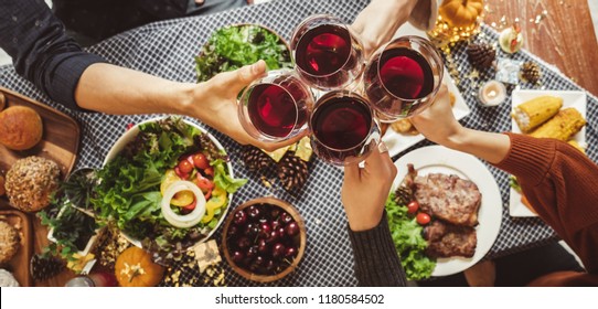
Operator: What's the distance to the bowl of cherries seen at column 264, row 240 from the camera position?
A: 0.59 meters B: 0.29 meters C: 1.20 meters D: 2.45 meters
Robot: C
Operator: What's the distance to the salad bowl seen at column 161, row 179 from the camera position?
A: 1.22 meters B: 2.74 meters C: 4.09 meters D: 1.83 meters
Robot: A
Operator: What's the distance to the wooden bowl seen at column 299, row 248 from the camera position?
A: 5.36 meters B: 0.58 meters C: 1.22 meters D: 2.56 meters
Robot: C
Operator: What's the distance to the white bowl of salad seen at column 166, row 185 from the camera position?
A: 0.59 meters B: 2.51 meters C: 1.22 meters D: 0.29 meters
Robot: C
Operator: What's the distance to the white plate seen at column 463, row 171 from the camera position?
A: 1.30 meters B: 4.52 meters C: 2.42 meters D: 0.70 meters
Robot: A
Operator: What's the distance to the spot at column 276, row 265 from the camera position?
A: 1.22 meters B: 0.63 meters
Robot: A
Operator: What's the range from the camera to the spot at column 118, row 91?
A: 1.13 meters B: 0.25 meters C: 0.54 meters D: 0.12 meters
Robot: A
